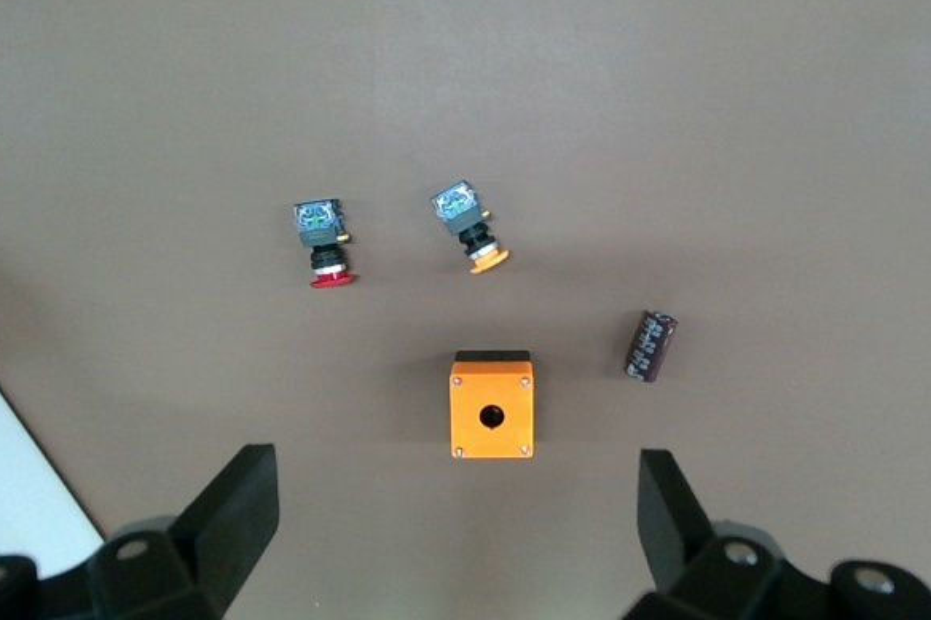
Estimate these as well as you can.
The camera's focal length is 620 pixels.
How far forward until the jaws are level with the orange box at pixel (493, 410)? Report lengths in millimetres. 390 mm
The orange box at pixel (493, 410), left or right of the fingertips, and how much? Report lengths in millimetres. right 4 mm
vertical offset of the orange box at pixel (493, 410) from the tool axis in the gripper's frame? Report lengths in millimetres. down 143 mm
